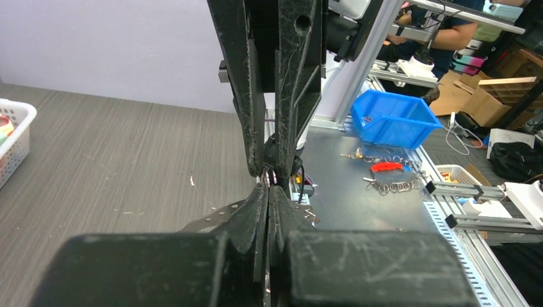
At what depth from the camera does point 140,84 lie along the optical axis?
800 mm

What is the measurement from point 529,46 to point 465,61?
184.1cm

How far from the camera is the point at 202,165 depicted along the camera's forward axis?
686 millimetres

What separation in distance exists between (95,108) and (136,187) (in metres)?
0.310

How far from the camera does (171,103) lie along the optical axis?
849 mm

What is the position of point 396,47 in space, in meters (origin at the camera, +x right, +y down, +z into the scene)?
(0.651, -0.565, 1.433)

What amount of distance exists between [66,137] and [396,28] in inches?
38.23

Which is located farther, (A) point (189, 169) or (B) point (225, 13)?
(A) point (189, 169)

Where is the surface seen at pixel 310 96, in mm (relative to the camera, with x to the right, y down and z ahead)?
(28, -41, 195)

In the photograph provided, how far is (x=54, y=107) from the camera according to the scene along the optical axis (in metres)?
0.718

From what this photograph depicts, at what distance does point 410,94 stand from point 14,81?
1.587 m

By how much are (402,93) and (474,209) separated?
786mm

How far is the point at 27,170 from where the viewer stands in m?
0.572

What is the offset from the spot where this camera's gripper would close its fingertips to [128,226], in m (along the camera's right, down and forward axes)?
(-0.275, 0.121, 0.384)

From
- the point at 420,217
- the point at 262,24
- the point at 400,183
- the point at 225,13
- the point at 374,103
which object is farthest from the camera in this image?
the point at 374,103

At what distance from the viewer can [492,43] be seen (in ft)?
12.913

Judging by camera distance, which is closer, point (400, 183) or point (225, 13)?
point (225, 13)

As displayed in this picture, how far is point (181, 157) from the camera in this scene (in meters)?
0.692

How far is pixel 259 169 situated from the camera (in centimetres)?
15.0

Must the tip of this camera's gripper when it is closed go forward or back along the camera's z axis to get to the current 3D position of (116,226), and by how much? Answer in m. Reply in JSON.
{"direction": "forward", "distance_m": 0.379}

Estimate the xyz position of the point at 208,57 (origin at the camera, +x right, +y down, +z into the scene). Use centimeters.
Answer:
(-17.4, -27.0, 76.4)

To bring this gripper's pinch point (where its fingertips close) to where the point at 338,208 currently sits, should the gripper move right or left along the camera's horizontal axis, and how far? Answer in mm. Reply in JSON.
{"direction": "right", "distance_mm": 167}

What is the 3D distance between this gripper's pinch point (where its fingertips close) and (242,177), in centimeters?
54.3

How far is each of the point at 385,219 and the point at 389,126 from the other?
1.014 feet

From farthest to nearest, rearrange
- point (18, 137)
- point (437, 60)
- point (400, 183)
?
point (437, 60), point (400, 183), point (18, 137)

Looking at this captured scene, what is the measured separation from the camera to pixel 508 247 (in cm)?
85.5
